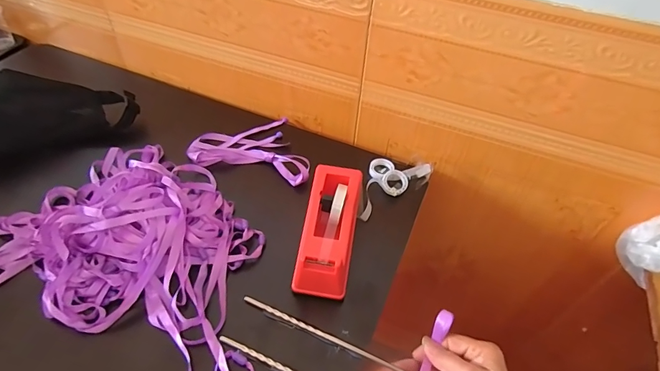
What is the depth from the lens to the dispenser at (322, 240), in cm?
47.6
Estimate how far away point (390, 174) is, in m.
0.58
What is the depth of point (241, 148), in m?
0.60
